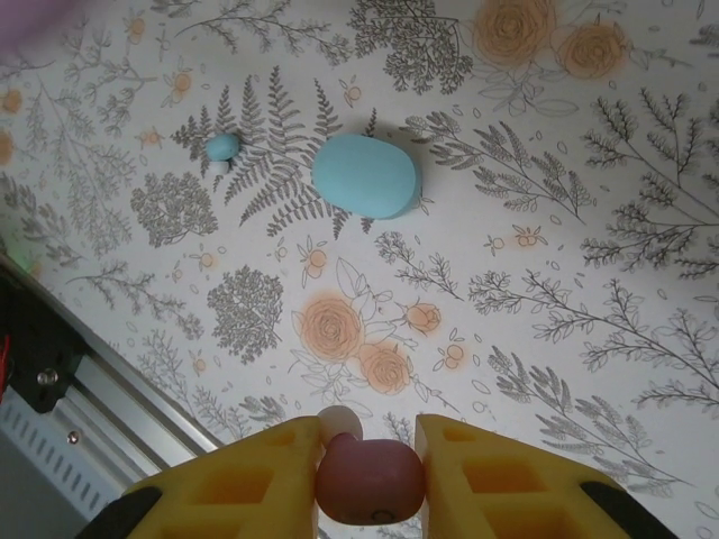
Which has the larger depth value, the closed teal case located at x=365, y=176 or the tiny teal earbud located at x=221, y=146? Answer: The tiny teal earbud.
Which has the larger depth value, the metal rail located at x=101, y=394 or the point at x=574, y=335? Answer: The metal rail located at x=101, y=394.
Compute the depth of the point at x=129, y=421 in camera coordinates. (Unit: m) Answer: Around 0.322 m.
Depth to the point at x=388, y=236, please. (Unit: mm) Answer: Around 254 mm.
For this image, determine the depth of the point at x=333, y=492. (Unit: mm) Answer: Around 78 mm.
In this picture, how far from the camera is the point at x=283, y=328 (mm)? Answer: Around 278 mm.
